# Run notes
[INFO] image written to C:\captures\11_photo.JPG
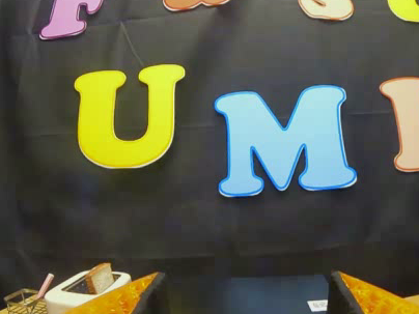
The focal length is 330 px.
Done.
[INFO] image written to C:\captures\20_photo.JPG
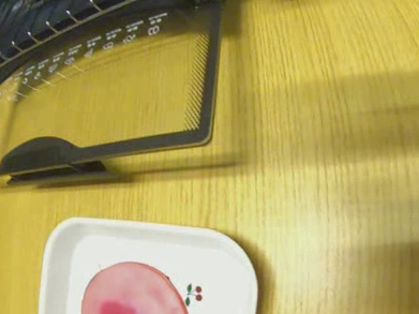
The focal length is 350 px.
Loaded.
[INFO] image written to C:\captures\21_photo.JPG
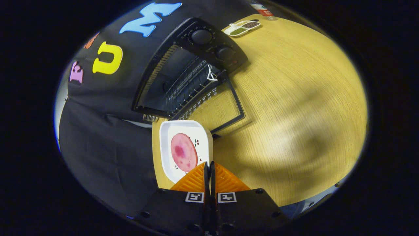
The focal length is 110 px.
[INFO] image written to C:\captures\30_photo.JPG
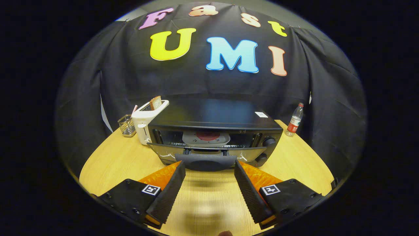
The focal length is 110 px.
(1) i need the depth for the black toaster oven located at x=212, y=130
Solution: about 8.6 inches
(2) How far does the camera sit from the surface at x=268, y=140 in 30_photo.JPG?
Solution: about 9.0 inches
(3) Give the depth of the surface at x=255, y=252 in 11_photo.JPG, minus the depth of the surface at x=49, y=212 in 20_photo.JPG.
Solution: 20.9 inches
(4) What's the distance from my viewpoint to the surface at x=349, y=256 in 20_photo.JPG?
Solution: about 6.1 inches
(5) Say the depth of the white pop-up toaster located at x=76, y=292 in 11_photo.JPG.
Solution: about 21.7 inches
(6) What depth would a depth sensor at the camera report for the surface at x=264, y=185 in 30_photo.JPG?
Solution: about 2.9 inches
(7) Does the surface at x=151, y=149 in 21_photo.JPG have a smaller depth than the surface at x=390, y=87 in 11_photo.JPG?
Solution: yes
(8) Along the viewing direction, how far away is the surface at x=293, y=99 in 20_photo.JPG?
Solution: about 7.6 inches
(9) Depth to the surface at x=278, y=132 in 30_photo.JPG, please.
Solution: about 8.8 inches
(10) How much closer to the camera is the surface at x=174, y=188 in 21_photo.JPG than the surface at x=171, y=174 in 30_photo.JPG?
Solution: 1.2 inches
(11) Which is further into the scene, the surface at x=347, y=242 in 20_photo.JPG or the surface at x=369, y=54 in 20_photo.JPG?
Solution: the surface at x=369, y=54 in 20_photo.JPG
